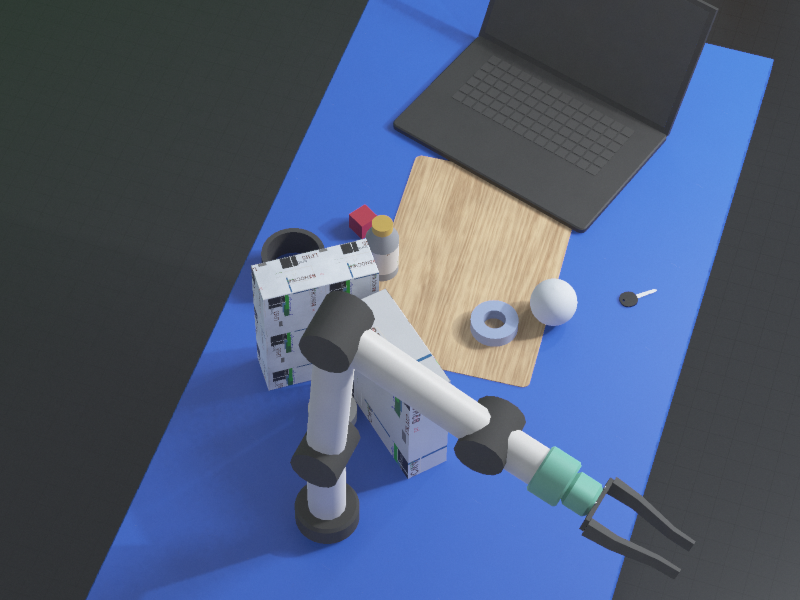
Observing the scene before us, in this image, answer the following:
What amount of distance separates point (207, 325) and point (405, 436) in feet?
4.654

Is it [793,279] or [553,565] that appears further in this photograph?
[793,279]

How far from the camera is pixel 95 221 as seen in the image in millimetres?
4286

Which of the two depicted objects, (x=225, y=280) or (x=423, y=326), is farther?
(x=225, y=280)

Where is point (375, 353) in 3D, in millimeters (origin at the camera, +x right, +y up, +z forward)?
(-28, -62, 2450)

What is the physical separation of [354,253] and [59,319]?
57.76 inches

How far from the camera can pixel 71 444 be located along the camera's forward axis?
396.2 cm

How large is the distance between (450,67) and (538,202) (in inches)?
11.77

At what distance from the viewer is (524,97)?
127.75 inches

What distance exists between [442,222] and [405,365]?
2.202ft

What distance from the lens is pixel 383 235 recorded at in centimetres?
297.1

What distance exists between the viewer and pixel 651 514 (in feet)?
8.334

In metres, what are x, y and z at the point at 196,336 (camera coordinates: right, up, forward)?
(-0.397, -0.071, 4.116)

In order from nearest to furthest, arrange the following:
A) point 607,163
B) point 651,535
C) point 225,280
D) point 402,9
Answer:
point 607,163
point 402,9
point 651,535
point 225,280

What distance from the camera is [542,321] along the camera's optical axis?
9.748 feet

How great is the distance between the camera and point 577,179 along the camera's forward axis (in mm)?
3148

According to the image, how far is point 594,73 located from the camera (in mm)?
3236

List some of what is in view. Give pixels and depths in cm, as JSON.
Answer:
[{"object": "box", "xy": [298, 300], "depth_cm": 278.1}, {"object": "key", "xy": [632, 297], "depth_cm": 302.8}]
